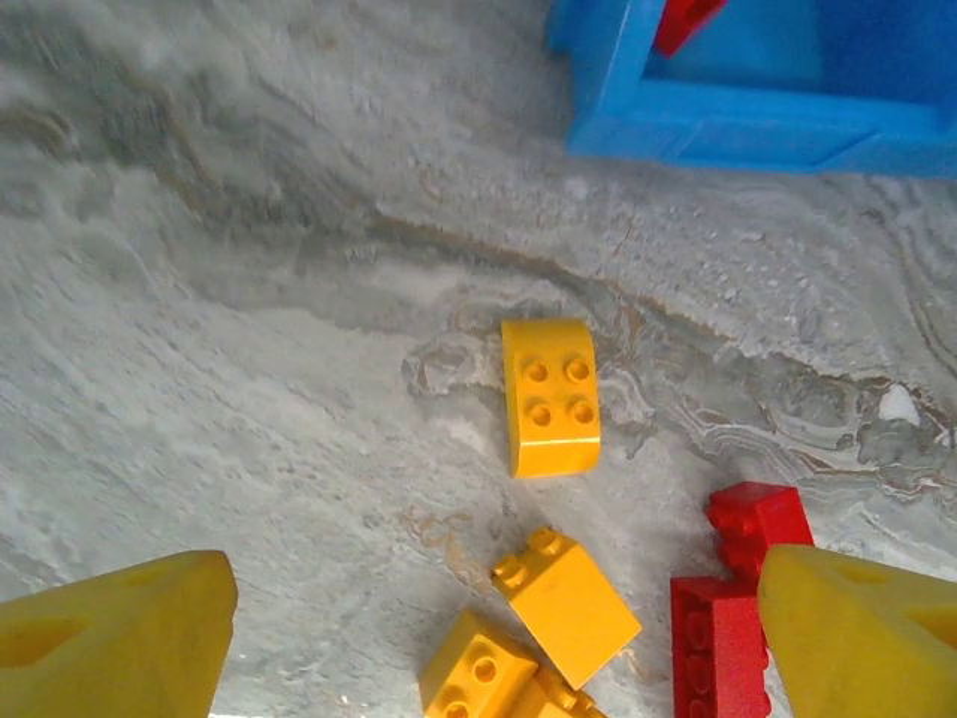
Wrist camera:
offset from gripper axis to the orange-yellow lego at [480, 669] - 4 mm left, 105 mm down
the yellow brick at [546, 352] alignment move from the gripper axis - 20 mm right, 21 mm down
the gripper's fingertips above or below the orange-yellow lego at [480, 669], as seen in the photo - above
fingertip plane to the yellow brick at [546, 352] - 133 mm
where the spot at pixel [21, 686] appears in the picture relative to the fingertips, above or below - below
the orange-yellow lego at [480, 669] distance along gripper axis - 62 mm
